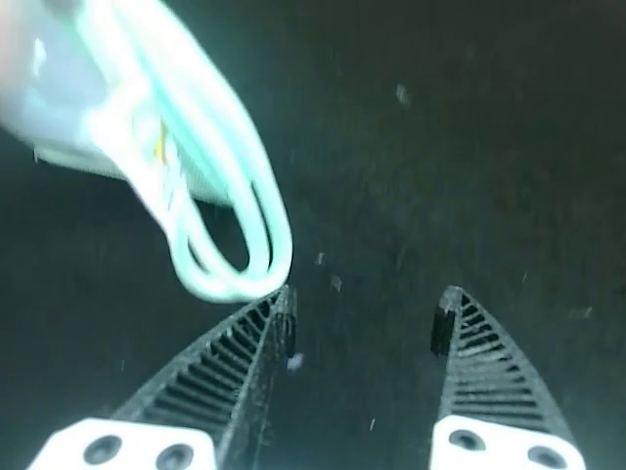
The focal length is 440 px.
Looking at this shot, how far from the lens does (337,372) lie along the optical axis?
0.575 ft

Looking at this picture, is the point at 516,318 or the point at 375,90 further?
the point at 375,90

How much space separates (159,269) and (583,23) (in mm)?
295

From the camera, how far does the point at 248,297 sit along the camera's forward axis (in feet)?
0.627

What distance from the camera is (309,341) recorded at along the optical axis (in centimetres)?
18.2

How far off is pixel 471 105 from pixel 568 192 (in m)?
0.071

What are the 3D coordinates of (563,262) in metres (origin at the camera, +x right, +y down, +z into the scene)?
(0.110, 0.014, 0.192)

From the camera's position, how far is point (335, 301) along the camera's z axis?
7.53 inches

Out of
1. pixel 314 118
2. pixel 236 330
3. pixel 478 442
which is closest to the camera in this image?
pixel 478 442

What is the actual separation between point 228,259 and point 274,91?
0.120 meters

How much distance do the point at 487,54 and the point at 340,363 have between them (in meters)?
0.209

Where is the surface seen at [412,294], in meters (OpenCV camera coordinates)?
(0.044, 0.027, 0.190)

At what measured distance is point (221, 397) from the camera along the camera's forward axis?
0.091 metres

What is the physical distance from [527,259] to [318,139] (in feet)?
0.398

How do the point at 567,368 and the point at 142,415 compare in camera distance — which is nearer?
the point at 142,415

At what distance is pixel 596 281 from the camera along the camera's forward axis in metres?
0.186

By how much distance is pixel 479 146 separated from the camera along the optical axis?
23.1 cm

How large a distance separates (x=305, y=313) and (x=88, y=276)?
102 millimetres

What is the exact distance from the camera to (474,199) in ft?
0.700

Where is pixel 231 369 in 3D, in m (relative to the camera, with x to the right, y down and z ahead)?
(-0.017, 0.031, 0.098)

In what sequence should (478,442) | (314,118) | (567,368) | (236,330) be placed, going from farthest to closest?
(314,118)
(567,368)
(236,330)
(478,442)

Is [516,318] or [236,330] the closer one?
[236,330]

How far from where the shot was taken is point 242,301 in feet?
0.629
